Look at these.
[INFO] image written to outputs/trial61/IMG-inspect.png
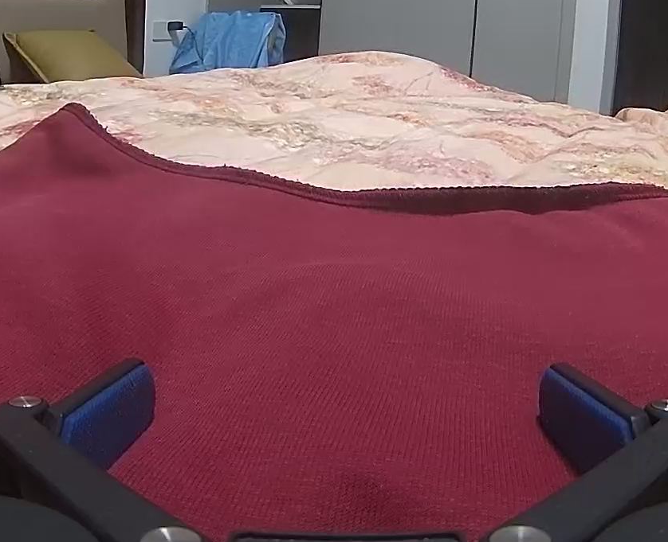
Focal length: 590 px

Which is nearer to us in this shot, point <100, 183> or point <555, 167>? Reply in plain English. Point <100, 183>.
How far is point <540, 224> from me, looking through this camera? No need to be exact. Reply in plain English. 29 centimetres from the camera.
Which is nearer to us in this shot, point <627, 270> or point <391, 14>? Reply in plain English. That's point <627, 270>.
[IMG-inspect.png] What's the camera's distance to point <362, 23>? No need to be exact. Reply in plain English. Maybe 288 centimetres.
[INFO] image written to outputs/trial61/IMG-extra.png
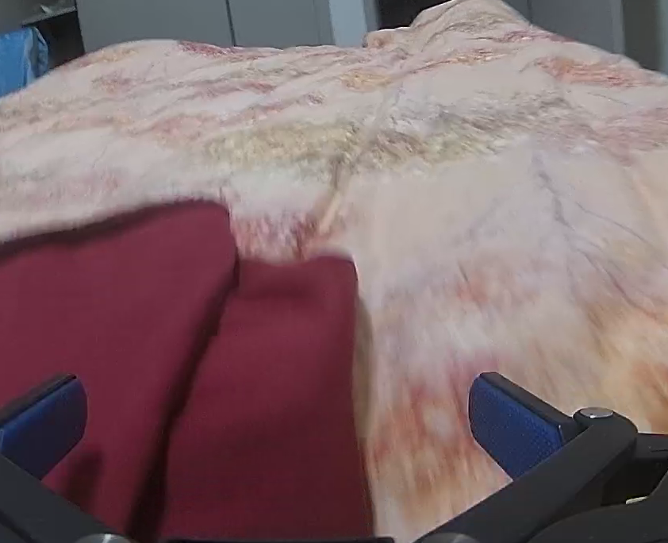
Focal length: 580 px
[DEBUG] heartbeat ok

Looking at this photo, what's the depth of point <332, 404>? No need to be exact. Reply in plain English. Roughly 18 centimetres from the viewpoint.
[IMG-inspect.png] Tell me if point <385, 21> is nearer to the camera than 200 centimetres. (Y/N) N.
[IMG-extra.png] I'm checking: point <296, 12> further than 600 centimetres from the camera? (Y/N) N.
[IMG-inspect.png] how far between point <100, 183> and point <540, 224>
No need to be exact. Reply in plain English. 23 centimetres
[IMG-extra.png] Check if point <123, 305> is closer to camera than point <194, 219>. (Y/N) Y.
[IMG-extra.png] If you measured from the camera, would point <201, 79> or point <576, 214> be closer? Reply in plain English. The nearer one is point <576, 214>.
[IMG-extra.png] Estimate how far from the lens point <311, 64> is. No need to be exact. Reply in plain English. Close to 114 centimetres.
